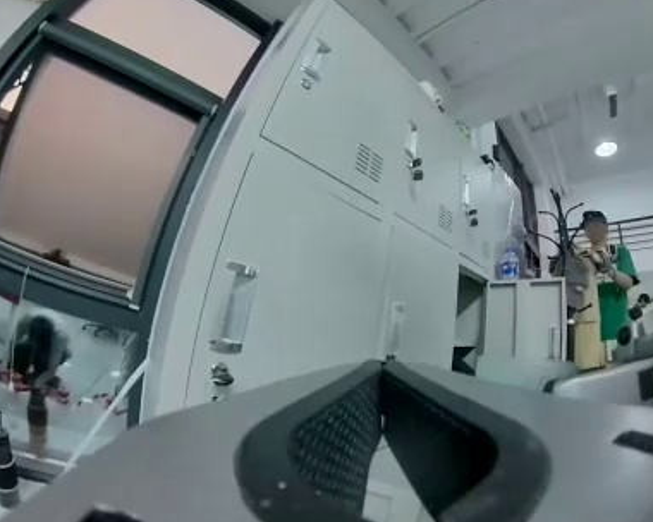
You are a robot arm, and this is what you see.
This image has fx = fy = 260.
Depth check: which is nearer the camera, the spot at (414, 467) or the spot at (238, 163)?
A. the spot at (238, 163)
B. the spot at (414, 467)

B

Could you estimate how far the spot at (394, 90) is from the camera?
A. 110 millimeters
B. 243 millimeters
C. 50 millimeters
D. 534 millimeters

D

Depth of the spot at (526, 143) from the viewer?
A. 833 millimeters
B. 1773 millimeters
C. 8026 millimeters
D. 3772 millimeters

D

What's the z-distance of the spot at (574, 110) from the camera?
A. 1983 millimeters
B. 2985 millimeters

B

How far does the camera sit from the spot at (289, 253)?
A. 361 millimeters
B. 135 millimeters
C. 221 millimeters

A

Could you check if the spot at (542, 67) is closer to the camera than 2100 millimeters?
A. No
B. Yes

B

